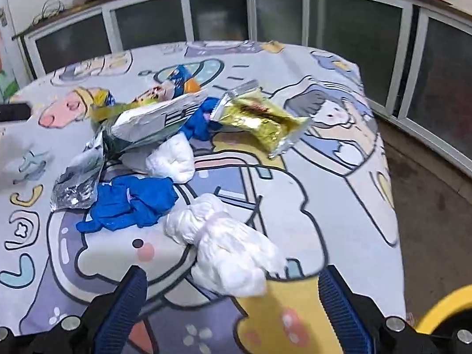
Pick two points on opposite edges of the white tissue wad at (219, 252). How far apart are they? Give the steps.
Real size ≈ 5.4 cm
Edge pixels: (195, 284), (243, 223)
Size in the image = sqrt((243 - 195)^2 + (284 - 223)^2) = 78 px
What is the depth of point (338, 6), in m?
0.993
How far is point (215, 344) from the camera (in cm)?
15.0
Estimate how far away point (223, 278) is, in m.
0.158
